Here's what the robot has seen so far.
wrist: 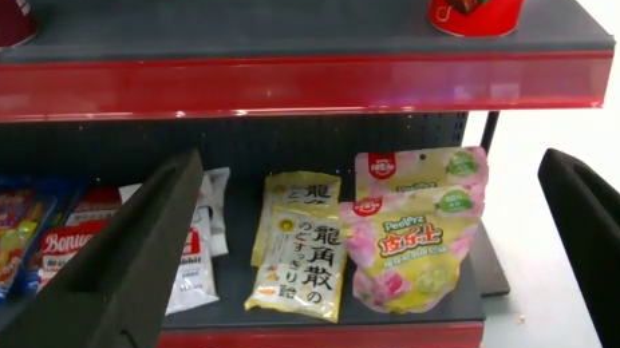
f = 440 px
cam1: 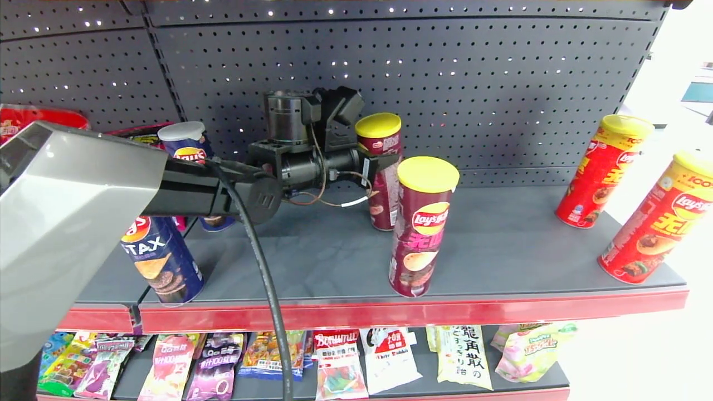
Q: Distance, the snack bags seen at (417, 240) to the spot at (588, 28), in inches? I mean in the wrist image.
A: It's about 12.1 inches.
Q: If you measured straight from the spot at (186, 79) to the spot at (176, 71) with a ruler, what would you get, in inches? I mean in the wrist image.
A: About 0.3 inches, straight-line.
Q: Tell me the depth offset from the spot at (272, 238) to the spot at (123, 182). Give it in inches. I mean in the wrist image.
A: Approximately 5.6 inches.
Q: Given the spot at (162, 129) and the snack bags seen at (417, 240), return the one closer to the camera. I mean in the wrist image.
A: the snack bags seen at (417, 240)
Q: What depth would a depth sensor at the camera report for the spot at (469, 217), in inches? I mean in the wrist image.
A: The depth is 20.5 inches.
